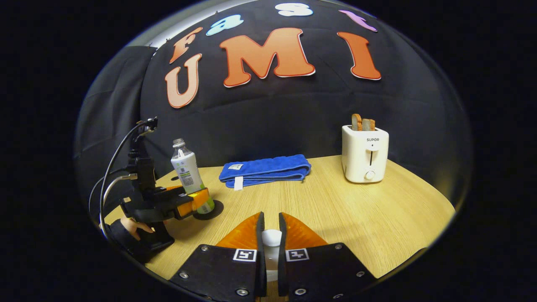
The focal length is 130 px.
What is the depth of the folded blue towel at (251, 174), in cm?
48.3
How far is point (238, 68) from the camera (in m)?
0.439
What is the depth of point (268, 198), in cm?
35.0
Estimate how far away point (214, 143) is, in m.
0.610
